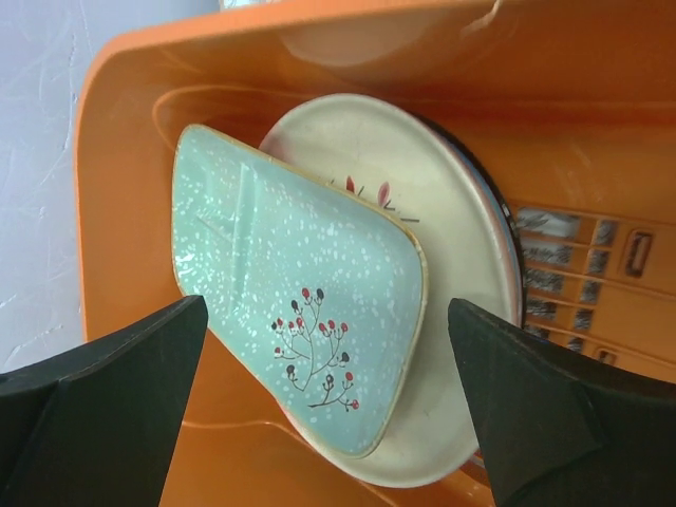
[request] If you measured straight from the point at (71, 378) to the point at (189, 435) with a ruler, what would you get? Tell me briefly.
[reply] Somewhere around 26.2 cm.
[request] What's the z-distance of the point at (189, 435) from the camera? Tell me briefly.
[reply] Approximately 30.7 cm.
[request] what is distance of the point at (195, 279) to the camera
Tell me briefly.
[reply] Roughly 28.6 cm from the viewpoint.
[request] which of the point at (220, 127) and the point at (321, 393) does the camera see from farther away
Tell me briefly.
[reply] Probably the point at (220, 127).
